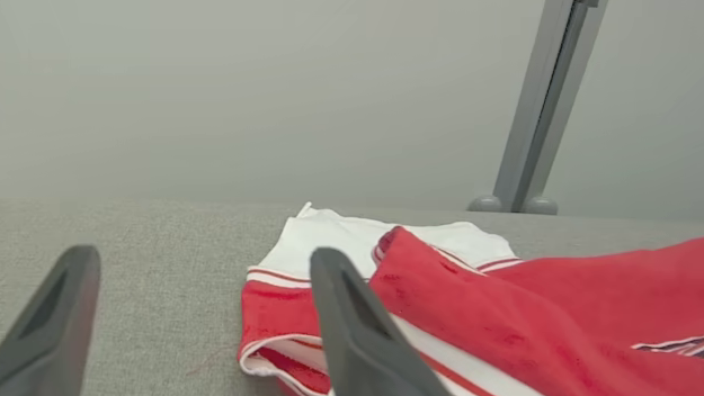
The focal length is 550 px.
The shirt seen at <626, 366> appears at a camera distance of 26 cm.
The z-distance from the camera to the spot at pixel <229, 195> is 73 cm.
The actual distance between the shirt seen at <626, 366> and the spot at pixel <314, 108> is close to 50 cm.
